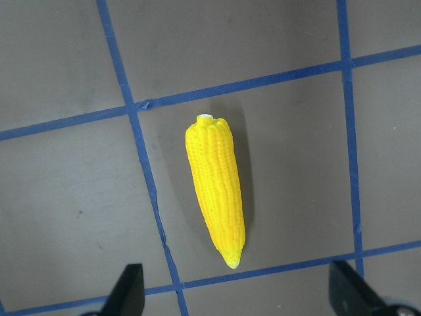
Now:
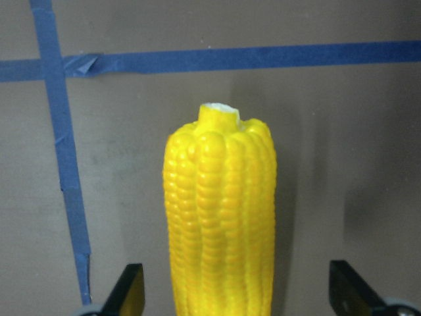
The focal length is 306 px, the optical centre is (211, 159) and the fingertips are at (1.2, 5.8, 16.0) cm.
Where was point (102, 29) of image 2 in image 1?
[150, 88]
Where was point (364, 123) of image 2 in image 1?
[273, 111]
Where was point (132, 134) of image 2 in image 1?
[169, 132]
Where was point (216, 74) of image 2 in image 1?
[202, 100]
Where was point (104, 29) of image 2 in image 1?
[151, 88]
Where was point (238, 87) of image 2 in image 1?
[213, 104]
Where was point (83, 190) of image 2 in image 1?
[150, 161]
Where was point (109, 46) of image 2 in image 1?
[154, 95]
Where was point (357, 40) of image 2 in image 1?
[262, 75]
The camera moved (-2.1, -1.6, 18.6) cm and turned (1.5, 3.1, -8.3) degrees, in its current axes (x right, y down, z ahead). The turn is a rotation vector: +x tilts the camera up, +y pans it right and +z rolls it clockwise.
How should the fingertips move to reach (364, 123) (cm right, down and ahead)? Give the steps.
In image 1: (273, 111)
Lens distortion: small
With the camera's turn undone = (273, 111) rotated by (-1.5, -3.1, 8.3) degrees = (261, 128)
Disparity in x = 261 − 364 = -103 px
Pixels from centre = 261 − 211 = 50 px
Depth = (focal length × move right − pixels from centre × move ahead) / disparity = (306 × (-2.1) − 50 × 18.6) / (-103) = (-642.6 − 930) / (-103) = -1572.6 / (-103) = 15.3 cm
Right of the camera = (x − centre x) × depth / focal length = (364 − 211) × 15.3 / 306 = 7.7 cm
Down from the camera = (y − centre y) × depth / focal length = (123 − 159) × 15.3 / 306 = -1.8 cm
From the fingertips = (right, down, depth) − fingertips = (7.7, -1.8, 15.3) − (1.2, 5.8, 16.0) = (6.5, -7.6, -0.7) cm
Between the fingers? no
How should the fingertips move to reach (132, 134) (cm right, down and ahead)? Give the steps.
In image 1: (169, 132)
Lens distortion: small
With the camera's turn undone = (169, 132) rotated by (-1.5, -3.1, 8.3) degrees = (156, 133)
Disparity in x = 156 − 132 = 24 px
Pixels from centre = 156 − 211 = -55 px
Depth = (focal length × move right − pixels from centre × move ahead) / disparity = (306 × (-2.1) − (-55) × 18.6) / 24 = (-642.6 − (-1023)) / 24 = 380.4 / 24 = 15.8 cm
Right of the camera = (x − centre x) × depth / focal length = (132 − 211) × 15.8 / 306 = -4.1 cm
Down from the camera = (y − centre y) × depth / focal length = (134 − 159) × 15.8 / 306 = -1.3 cm
From the fingertips = (right, down, depth) − fingertips = (-4.1, -1.3, 15.8) − (1.2, 5.8, 16.0) = (-5.3, -7.1, -0.2) cm
Between the fingers? no
